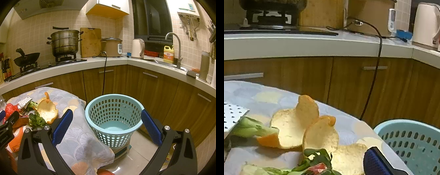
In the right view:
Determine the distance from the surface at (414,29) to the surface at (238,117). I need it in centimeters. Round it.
about 107cm

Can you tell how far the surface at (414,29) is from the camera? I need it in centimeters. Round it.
about 104cm

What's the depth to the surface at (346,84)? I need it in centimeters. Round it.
about 69cm

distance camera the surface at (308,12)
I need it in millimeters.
about 1086mm

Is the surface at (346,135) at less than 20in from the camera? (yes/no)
yes

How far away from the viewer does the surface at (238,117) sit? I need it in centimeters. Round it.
about 23cm

